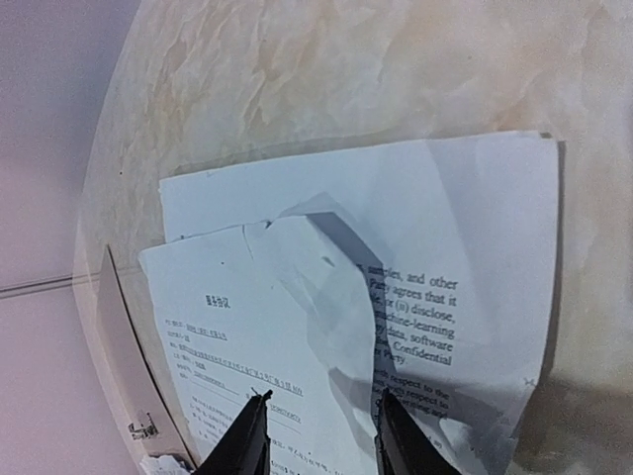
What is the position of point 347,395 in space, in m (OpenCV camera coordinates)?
(0.011, 0.058, 0.114)

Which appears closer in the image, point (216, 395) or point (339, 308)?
point (339, 308)

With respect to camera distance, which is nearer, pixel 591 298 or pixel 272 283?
pixel 591 298

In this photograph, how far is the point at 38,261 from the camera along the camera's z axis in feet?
2.20

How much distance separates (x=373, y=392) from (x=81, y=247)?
2.129 feet

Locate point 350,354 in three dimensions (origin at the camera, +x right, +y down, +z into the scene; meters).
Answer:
(0.011, 0.040, 0.109)

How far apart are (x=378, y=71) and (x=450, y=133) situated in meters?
0.03

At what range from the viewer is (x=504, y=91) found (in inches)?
2.82

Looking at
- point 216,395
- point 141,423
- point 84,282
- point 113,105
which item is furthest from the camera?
point 84,282

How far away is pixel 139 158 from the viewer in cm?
24.2

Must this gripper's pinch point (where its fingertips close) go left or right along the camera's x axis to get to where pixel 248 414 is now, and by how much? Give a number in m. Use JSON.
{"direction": "left", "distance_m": 0.020}

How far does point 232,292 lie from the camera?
0.16 metres

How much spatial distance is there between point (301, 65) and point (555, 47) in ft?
0.29

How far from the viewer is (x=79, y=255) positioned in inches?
22.80

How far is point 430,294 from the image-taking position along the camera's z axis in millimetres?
94

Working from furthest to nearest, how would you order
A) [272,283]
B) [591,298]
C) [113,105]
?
1. [113,105]
2. [272,283]
3. [591,298]

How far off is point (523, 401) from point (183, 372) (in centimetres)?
23.4

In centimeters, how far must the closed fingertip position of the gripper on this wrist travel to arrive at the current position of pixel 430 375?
3.5

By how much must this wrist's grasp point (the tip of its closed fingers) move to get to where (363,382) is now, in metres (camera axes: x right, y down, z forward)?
(0.014, -0.003, 0.014)

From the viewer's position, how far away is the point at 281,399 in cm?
14.6

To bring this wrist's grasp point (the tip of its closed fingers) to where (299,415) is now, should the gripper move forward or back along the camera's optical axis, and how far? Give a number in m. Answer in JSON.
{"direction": "forward", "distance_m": 0.046}

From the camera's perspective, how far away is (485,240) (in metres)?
0.08

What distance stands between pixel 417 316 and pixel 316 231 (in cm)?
4.2

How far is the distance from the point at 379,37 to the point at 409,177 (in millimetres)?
47

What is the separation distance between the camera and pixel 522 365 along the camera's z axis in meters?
0.08

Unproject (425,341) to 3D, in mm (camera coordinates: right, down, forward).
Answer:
(33, 32, 96)

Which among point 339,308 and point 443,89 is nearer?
point 443,89
